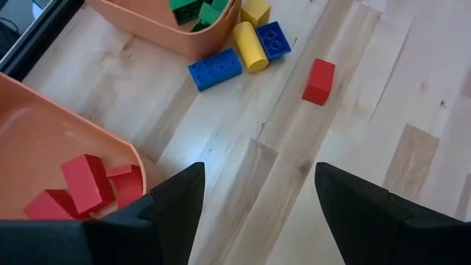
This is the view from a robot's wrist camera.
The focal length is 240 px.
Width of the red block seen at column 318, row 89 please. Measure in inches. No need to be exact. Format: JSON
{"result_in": 1}

